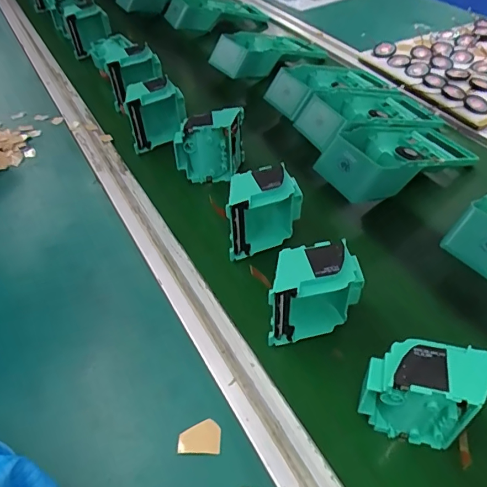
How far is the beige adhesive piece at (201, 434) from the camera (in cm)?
31.6
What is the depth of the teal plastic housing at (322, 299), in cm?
36.2
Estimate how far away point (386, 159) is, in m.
0.485
